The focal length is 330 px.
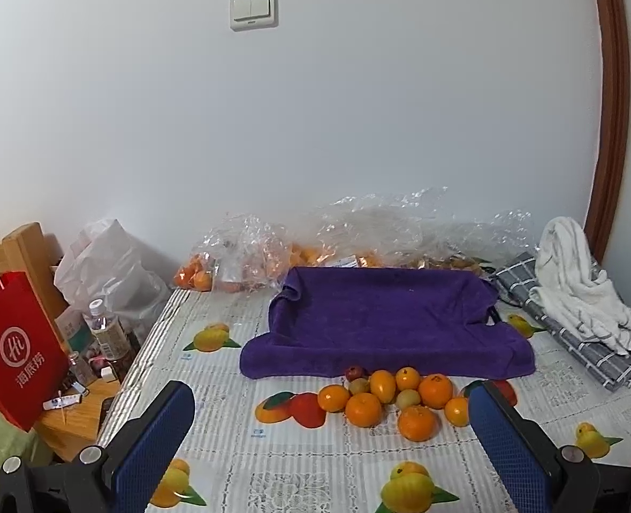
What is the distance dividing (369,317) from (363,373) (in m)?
0.12

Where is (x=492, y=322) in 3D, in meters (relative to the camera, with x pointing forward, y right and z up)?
(0.450, 0.273, -0.098)

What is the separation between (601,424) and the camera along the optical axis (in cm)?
26.0

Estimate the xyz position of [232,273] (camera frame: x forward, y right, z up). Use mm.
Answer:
(562, -145, -29)

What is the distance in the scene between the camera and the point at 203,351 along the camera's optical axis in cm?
44.2

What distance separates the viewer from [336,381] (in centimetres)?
38.7

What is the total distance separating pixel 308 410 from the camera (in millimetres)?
349

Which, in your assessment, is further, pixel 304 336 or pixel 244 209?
pixel 244 209

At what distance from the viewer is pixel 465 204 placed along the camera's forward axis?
0.63 metres

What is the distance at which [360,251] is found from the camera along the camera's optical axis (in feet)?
1.97

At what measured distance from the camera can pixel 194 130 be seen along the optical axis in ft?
1.97

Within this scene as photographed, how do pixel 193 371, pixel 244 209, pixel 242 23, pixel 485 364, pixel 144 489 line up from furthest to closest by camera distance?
pixel 244 209 → pixel 242 23 → pixel 193 371 → pixel 485 364 → pixel 144 489

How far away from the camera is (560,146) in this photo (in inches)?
22.05

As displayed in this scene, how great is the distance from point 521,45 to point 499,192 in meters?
0.34

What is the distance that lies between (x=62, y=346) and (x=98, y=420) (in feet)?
0.73

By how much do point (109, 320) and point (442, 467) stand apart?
1.876ft

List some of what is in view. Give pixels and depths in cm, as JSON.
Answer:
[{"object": "desk", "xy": [306, 502], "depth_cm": 24.6}, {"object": "purple towel", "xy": [385, 324], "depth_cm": 47.9}]

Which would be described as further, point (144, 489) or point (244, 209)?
point (244, 209)
